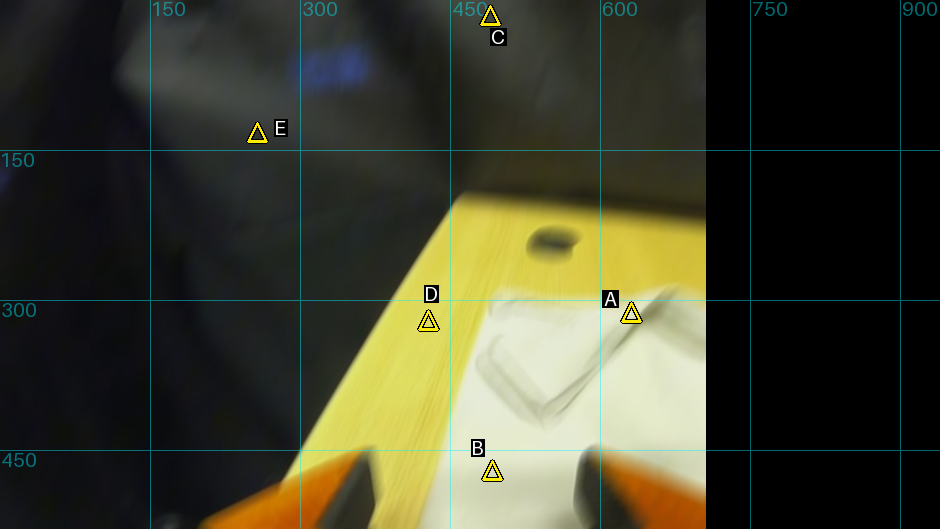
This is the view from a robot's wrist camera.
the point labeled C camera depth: 37 cm.
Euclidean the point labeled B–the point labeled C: 49 cm.
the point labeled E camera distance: 52 cm.
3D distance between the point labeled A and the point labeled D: 16 cm.
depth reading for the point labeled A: 23 cm.
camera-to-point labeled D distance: 32 cm.
